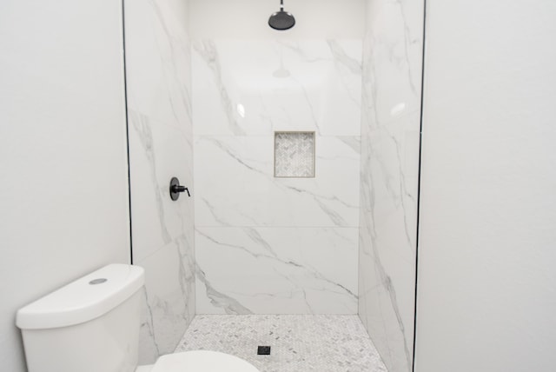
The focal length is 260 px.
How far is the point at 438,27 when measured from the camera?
1.00 m

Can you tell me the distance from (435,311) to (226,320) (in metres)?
1.44

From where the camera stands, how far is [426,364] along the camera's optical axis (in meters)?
1.08

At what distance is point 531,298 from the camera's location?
63 cm

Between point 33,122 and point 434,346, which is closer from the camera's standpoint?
point 33,122

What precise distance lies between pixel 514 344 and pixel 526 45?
29.5 inches

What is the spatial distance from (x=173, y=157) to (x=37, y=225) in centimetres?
93

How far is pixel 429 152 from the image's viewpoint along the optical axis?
41.7 inches

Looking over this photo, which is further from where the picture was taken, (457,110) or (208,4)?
(208,4)

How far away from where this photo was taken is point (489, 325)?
0.75m

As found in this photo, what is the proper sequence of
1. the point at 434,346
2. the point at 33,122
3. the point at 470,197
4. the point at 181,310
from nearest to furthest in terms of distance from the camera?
the point at 33,122
the point at 470,197
the point at 434,346
the point at 181,310

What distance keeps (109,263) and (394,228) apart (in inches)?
51.1

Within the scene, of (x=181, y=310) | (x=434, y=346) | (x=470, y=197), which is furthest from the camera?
(x=181, y=310)

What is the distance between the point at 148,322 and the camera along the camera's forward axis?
4.19ft

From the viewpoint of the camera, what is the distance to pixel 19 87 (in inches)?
25.1

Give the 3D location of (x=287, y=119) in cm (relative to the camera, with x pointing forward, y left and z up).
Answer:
(191, -7, 48)

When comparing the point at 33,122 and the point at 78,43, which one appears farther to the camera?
the point at 78,43

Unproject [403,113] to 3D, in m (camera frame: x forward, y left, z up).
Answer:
(1.28, -0.61, 0.35)

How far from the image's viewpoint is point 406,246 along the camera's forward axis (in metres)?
1.24

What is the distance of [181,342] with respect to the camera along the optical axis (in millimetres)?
1676

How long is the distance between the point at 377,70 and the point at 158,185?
1.44 m

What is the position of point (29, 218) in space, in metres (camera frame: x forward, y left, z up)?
(0.67, 0.63, -0.08)

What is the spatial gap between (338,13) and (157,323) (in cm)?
227
